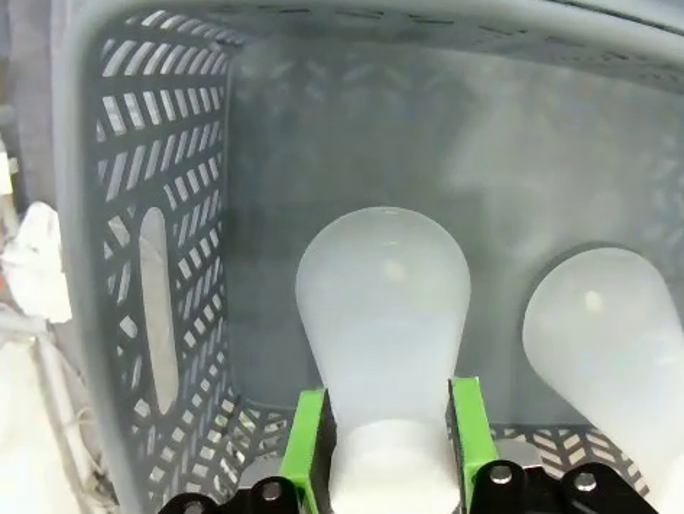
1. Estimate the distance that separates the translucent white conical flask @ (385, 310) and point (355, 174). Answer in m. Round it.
0.08m
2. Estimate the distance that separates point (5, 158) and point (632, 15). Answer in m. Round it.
1.31m
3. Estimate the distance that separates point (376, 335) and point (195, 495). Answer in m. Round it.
0.09m
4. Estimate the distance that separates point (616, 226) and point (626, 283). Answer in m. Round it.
0.04m
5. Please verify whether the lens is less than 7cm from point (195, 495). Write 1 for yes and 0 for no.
0
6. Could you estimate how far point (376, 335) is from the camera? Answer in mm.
177mm
